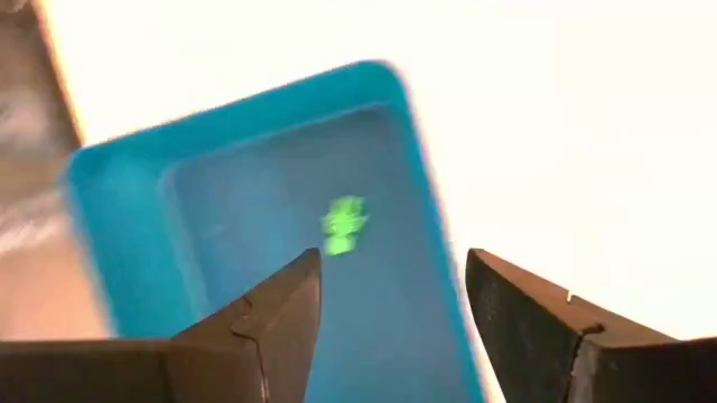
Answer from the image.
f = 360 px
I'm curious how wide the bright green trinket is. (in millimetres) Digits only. 27
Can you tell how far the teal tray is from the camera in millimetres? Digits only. 247
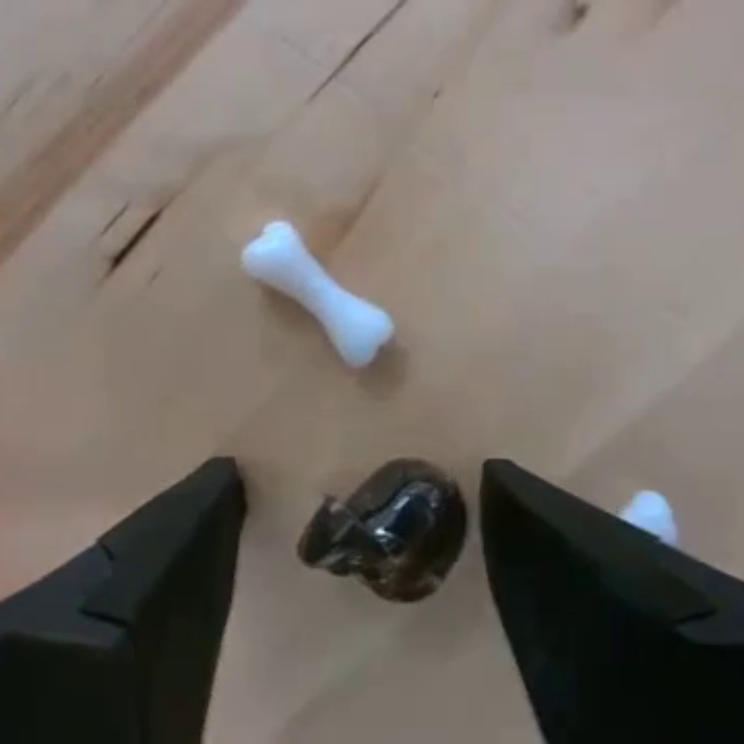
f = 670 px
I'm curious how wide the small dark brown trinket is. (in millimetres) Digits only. 22
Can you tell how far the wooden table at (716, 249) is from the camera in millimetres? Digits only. 102
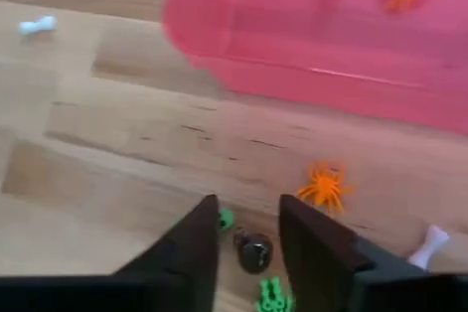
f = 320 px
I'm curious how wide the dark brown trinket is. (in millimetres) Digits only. 21
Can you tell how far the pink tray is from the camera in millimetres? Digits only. 175
